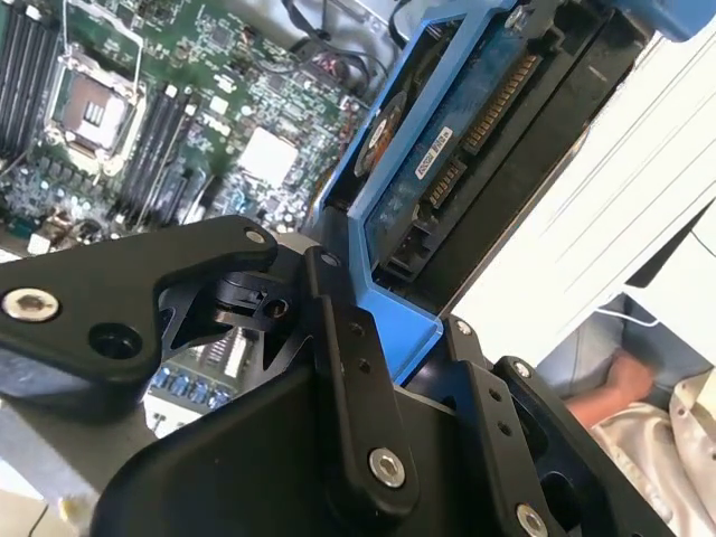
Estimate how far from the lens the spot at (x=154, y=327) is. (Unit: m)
about 0.071m
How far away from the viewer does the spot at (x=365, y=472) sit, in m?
about 0.062m
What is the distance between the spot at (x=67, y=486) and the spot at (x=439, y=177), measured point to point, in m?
about 0.101m
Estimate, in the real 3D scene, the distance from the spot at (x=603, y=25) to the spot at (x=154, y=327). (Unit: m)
about 0.115m
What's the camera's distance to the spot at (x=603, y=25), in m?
about 0.101m
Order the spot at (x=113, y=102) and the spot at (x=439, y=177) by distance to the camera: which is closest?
the spot at (x=439, y=177)
